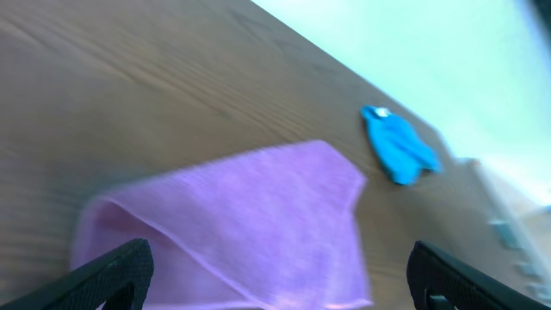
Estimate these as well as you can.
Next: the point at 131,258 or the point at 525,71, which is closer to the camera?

The point at 131,258

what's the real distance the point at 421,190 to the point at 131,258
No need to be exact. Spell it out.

Six hundred twenty-seven millimetres

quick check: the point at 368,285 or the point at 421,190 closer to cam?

The point at 368,285

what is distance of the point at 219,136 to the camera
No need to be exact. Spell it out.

Three hundred three millimetres

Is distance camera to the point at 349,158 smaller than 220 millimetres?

No

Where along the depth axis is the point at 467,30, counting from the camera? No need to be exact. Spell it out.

Six hundred ninety-nine millimetres

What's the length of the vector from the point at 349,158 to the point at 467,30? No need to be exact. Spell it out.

Five hundred thirty-four millimetres

